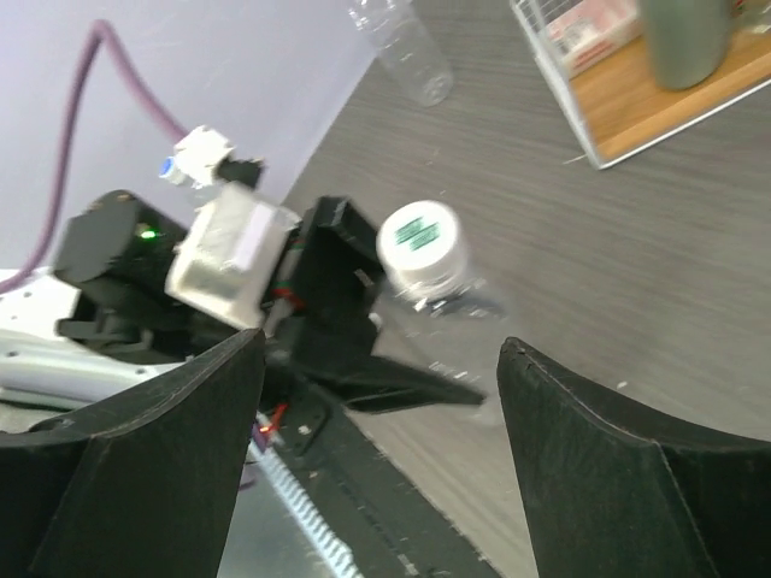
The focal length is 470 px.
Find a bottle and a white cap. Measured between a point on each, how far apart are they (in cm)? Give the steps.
Bottle: at (392, 27), depth ≈ 54.3 cm
White cap: at (422, 243), depth ≈ 17.2 cm
Offset across the image ≈ 28.7 cm
Depth offset = 54.3 - 17.2 = 37.1 cm
Total distance = sqrt(offset across the image^2 + depth offset^2) = sqrt(28.7^2 + 37.1^2) = 46.9 cm
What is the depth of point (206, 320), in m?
0.29
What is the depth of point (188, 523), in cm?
9.6
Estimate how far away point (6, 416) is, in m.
0.67
